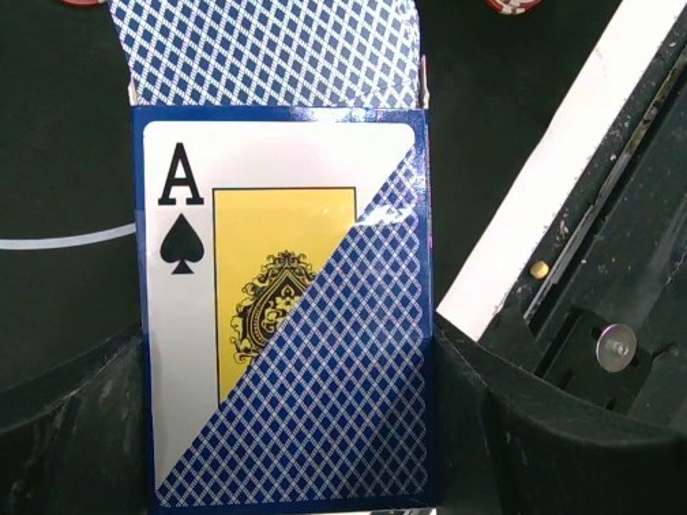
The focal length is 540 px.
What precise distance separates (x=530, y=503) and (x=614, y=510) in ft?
0.066

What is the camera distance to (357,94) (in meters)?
0.110

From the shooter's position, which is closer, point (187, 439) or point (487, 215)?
point (187, 439)

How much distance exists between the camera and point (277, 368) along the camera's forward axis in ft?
0.360

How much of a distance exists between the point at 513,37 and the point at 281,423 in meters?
0.261

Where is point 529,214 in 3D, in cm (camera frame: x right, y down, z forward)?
(10.6, -2.5, 30.9)

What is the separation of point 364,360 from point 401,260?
22mm

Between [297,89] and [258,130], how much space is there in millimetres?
12

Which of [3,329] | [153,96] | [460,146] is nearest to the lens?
[153,96]

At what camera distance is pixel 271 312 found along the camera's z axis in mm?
109

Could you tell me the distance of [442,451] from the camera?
109 mm

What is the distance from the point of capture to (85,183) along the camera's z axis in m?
0.233

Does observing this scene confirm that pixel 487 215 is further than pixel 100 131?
Yes

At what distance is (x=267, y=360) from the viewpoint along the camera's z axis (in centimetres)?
10.9

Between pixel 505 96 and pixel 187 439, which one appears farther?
pixel 505 96

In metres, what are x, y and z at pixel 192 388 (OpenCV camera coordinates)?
(-0.031, 0.027, 0.108)

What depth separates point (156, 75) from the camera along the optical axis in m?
0.105

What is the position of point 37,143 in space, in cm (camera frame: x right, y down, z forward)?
(-13.3, -5.0, 22.5)

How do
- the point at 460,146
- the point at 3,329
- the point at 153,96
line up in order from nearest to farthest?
1. the point at 153,96
2. the point at 3,329
3. the point at 460,146

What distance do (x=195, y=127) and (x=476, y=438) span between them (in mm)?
78

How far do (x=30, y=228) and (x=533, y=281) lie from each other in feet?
0.889

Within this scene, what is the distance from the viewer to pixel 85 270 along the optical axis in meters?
0.237

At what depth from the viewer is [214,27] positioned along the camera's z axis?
0.106m
